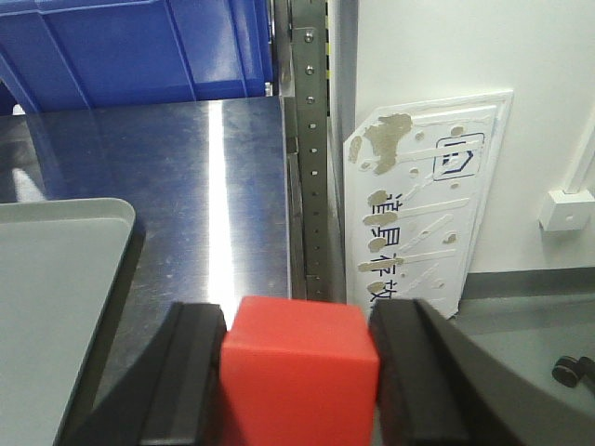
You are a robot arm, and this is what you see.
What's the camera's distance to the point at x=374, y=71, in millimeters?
Maybe 792 mm.

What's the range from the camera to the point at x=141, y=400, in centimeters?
About 7.7 cm.

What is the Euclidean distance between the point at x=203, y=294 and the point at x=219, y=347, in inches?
Somewhere around 10.1 in.

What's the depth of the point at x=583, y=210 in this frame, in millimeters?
It's 979 mm away.

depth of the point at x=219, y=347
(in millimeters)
Looks like 97 mm.

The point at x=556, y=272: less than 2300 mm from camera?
yes

